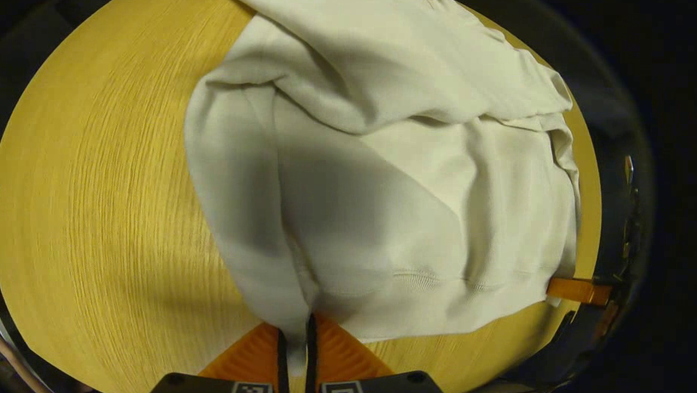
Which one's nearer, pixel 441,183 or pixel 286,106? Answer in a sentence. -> When pixel 441,183 and pixel 286,106 are compared by distance to the camera, the closer is pixel 286,106.
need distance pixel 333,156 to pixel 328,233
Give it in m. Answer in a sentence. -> The actual distance between pixel 333,156 and pixel 328,233 is close to 0.054 m.
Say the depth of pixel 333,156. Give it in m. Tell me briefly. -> The distance from the camera to pixel 333,156 is 0.147 m.
